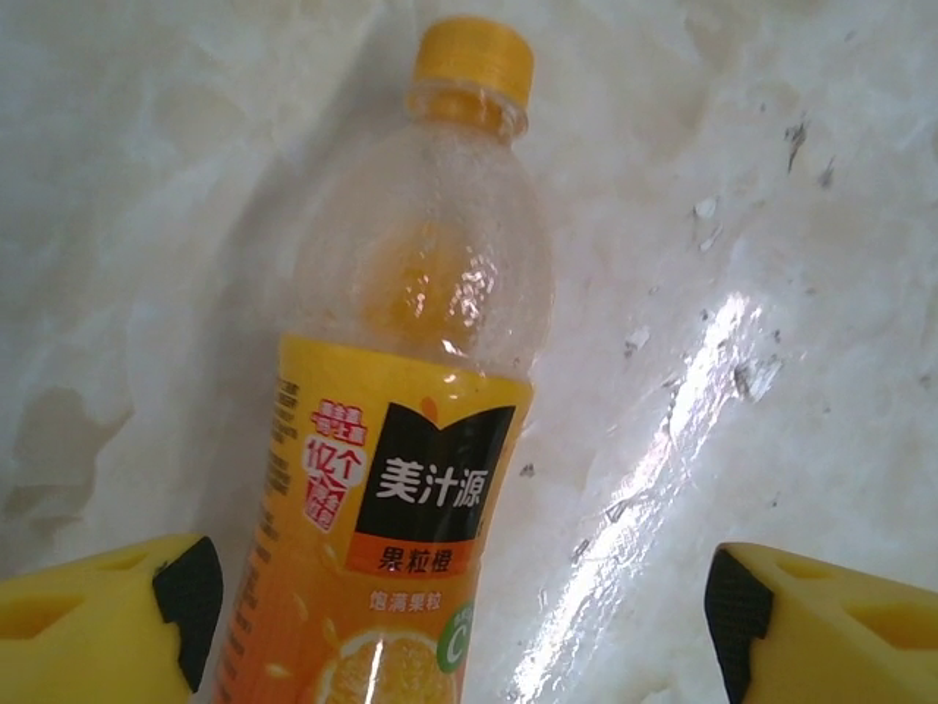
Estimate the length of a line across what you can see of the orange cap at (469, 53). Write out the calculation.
Actual size ≈ 2.8 cm
Opposite edges: (422, 41), (532, 70)
Apparent size = √((532 − 422)² + (70 − 41)²) = 114 px
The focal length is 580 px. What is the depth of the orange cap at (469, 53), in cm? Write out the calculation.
Distance from the camera = focal length × actual size / apparent size = 580 × 2.8 / 114 = 14.2 cm
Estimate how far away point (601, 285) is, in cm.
18.1
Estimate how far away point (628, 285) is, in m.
0.182
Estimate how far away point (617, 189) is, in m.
0.181
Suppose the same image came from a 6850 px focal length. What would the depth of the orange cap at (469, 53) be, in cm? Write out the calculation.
Distance from the camera = focal length × actual size / apparent size = 6850 × 2.8 / 114 = 168.2 cm
